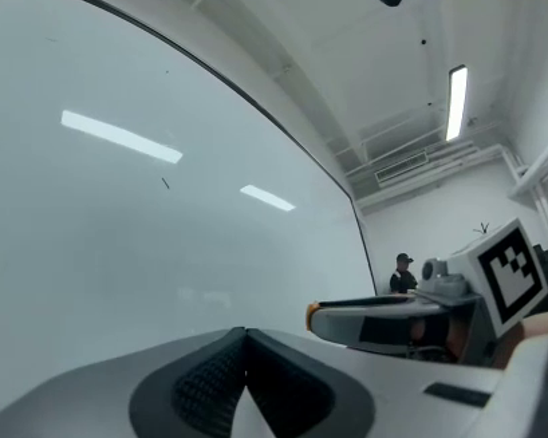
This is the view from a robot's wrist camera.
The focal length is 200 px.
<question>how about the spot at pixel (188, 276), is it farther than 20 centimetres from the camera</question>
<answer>No.</answer>
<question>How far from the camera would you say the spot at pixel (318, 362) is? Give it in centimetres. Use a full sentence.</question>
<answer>In camera coordinates, the spot at pixel (318, 362) has a depth of 6.8 centimetres.</answer>
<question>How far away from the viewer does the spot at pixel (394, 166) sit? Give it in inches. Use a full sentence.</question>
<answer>The camera sees the spot at pixel (394, 166) at a depth of 122.0 inches.</answer>
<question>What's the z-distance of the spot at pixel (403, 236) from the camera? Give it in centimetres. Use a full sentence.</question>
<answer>The spot at pixel (403, 236) has a depth from the camera of 336.5 centimetres.</answer>
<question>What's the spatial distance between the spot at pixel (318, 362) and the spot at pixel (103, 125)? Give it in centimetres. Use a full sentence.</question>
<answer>A straight line from the spot at pixel (318, 362) to the spot at pixel (103, 125) would be 21.5 centimetres long.</answer>
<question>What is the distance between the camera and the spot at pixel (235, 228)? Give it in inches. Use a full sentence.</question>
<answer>From the viewpoint of this photo, the spot at pixel (235, 228) is 8.7 inches away.</answer>
